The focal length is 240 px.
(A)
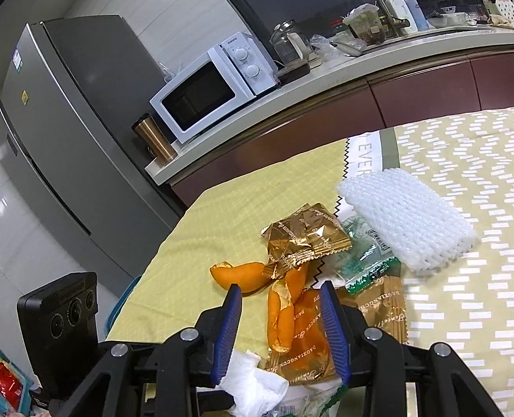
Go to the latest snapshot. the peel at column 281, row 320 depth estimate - 7 inches
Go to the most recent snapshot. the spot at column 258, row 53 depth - 28 inches
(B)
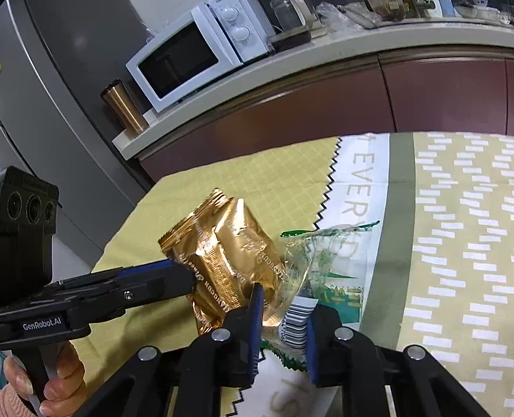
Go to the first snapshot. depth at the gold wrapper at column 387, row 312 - 5 inches
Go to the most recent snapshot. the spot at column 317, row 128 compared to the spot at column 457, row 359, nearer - the spot at column 457, row 359
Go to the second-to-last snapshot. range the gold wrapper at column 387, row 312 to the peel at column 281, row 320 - 3 inches
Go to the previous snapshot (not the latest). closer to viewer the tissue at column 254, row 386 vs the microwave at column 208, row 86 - the tissue
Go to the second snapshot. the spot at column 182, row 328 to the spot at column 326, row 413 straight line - 5 inches
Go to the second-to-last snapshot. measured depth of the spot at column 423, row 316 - 4 inches
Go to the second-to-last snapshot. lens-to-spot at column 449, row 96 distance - 18 inches
